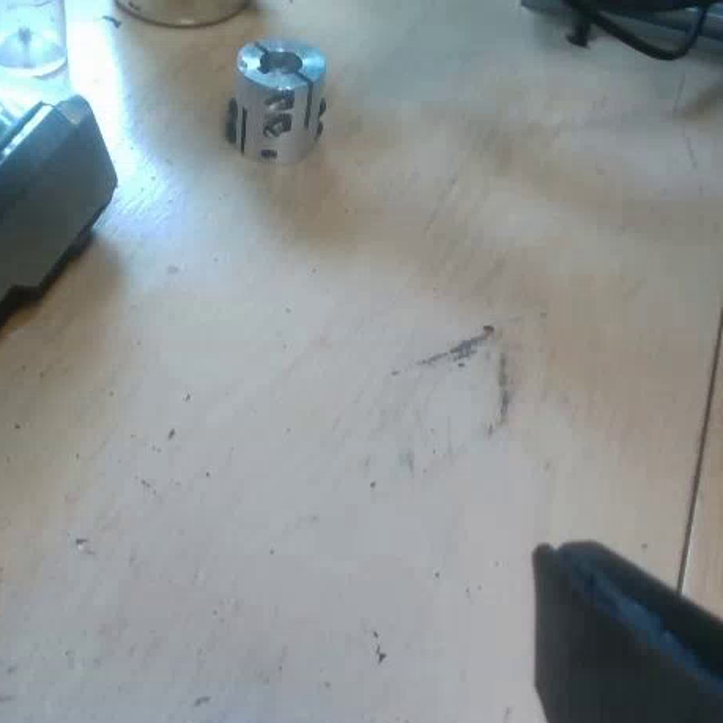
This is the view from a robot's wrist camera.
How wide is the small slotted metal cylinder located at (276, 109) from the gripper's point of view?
1.7 inches
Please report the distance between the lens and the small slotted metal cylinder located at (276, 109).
16.6 inches
